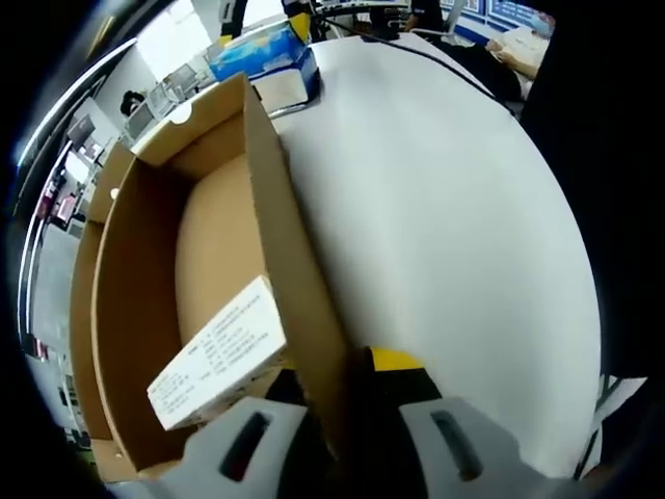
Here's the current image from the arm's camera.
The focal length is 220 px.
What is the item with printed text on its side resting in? An open cardboard box.
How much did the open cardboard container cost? I can't tell from the photo.
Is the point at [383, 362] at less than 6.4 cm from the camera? No.
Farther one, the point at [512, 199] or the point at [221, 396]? The point at [512, 199].
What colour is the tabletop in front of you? White.
